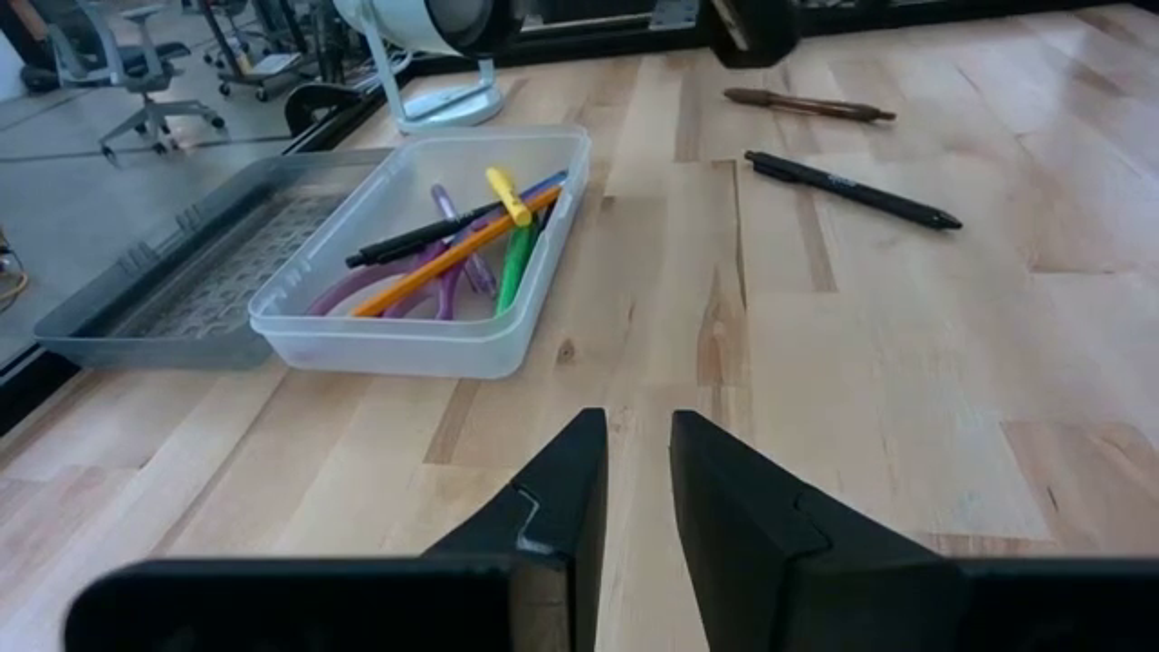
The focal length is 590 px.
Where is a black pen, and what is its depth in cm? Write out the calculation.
Location: (779, 169)
Opposite edges: (744, 157), (960, 226)
Apparent size = √((960 − 744)² + (226 − 157)²) = 227 px
Real size ≈ 13.9 cm
Depth = focal length × real size / apparent size = 590 × 13.9 / 227 = 36.1 cm
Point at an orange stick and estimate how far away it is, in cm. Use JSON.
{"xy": [424, 274], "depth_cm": 29.6}
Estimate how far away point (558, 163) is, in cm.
39.9
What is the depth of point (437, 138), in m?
0.41
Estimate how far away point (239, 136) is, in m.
3.07
